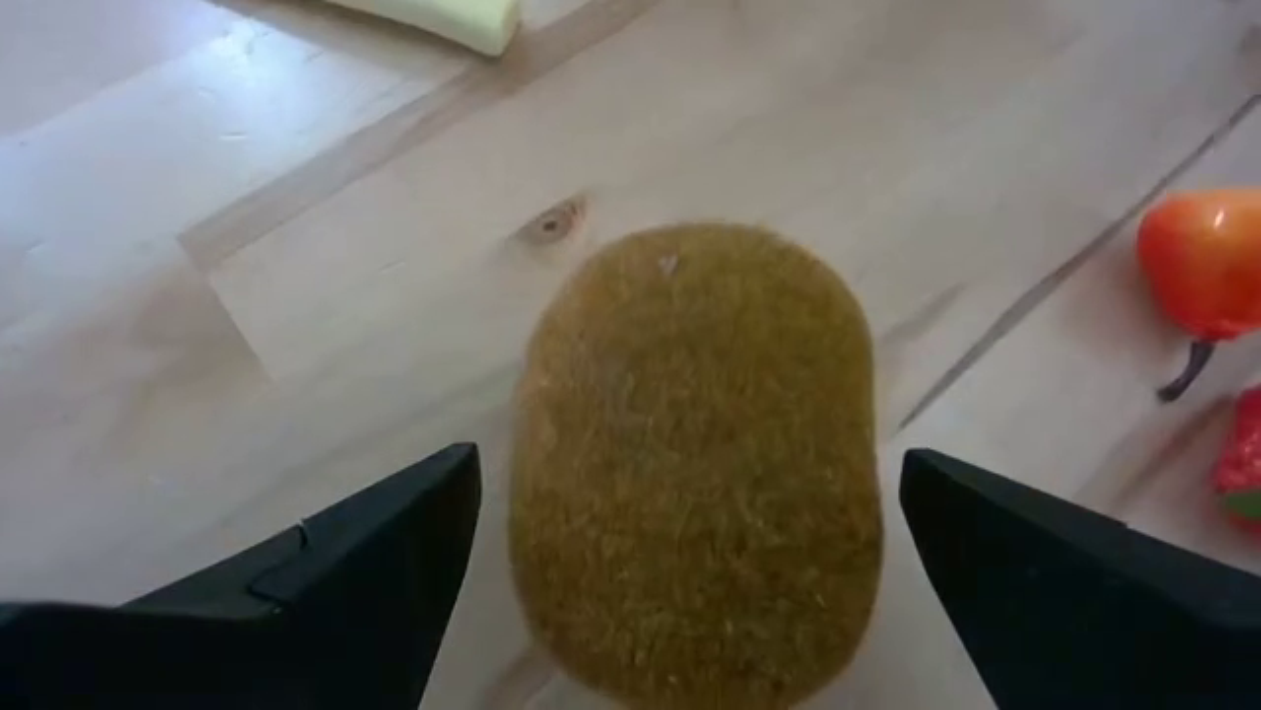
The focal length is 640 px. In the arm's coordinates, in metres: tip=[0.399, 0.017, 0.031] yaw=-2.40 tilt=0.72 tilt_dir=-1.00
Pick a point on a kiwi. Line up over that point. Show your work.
Kiwi: pixel (698, 533)
Spot straight below the gripper: (694, 472)
Offset right in the picture ≈ -0.006 m
Offset up in the picture ≈ -0.012 m
Picture right, in the arm's axes = (cos(yaw), sin(yaw)) = (cos(-2.40), sin(-2.40)) = (-0.737, -0.675)
Picture up, in the arm's axes = (-sin(yaw), cos(yaw)) = (0.675, -0.737)
Move = offset right × picture right + offset up × picture up = -0.006 × (-0.737, -0.675) + (-0.012) × (0.675, -0.737) = (-0.004, 0.013) m
Target = tip + move = (0.399, 0.017) + (-0.004, 0.013) = (0.395, 0.030) m
Distance to move = √((-0.004)² + 0.013²) = 0.014 m
Already lined up (within 0.02 m)? 0.014 < 0.02, so yes
